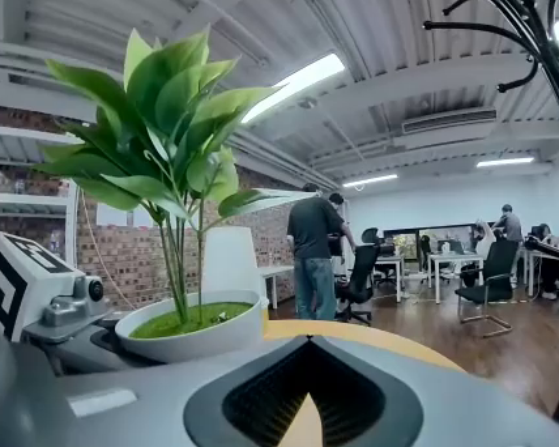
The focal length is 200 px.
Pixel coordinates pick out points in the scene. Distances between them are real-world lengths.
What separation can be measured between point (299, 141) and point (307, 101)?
1.833m

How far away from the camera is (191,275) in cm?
233.9

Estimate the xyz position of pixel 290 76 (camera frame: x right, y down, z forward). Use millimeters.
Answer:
(54, -1181, 1428)

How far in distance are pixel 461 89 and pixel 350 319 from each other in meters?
3.511

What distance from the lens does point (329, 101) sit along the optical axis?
230.4cm

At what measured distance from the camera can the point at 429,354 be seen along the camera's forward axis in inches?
14.64

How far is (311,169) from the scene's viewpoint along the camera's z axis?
3.928 m

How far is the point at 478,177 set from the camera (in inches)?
126.18

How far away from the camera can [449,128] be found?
215.9 centimetres

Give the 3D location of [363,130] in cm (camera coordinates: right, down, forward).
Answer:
(140.2, -164.7, 310.9)

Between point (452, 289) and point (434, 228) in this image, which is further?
point (434, 228)

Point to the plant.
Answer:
(180, 148)

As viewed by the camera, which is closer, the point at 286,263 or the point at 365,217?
the point at 286,263

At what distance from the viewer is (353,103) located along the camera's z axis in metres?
2.138

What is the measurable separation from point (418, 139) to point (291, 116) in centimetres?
202.0

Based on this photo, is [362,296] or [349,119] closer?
[362,296]

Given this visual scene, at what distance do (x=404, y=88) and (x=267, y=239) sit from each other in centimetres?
296.2

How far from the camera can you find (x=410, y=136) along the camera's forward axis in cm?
258.0
